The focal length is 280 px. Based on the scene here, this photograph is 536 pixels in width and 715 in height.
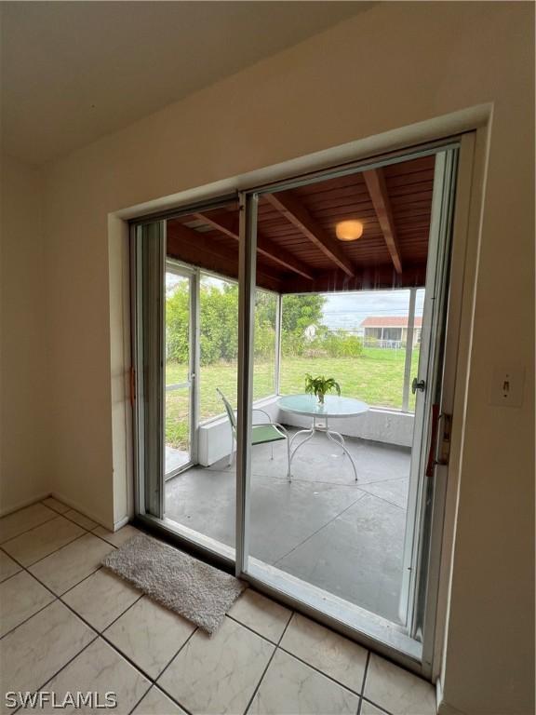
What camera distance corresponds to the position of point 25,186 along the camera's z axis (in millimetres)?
1995

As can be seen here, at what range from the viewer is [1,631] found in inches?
47.8

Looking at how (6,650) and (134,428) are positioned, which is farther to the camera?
(134,428)

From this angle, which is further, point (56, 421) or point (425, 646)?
point (56, 421)

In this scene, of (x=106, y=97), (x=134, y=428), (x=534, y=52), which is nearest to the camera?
(x=534, y=52)

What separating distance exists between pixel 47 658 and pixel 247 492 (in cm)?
100

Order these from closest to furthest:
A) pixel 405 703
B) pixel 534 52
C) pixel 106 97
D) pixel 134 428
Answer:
pixel 534 52, pixel 405 703, pixel 106 97, pixel 134 428

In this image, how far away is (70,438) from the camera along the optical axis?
208 cm

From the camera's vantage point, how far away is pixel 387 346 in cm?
157

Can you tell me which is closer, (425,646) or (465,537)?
(465,537)

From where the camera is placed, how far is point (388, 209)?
5.17ft

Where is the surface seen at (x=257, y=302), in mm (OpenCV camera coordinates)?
(-62, -322, 1610)

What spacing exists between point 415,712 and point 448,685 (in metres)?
0.16

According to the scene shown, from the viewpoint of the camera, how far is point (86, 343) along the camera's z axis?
1.90 m

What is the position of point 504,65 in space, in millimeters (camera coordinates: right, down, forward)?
(686, -845, 801)

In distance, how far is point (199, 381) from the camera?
8.87 feet

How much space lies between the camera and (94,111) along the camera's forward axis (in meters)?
1.48

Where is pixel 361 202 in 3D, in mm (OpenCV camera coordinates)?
(548, -908, 1620)

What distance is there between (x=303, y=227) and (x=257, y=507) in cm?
212

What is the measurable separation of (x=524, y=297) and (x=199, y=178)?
1.40 meters

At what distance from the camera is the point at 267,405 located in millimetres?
2334

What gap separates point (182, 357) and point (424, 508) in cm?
213

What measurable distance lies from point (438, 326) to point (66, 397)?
2.44m
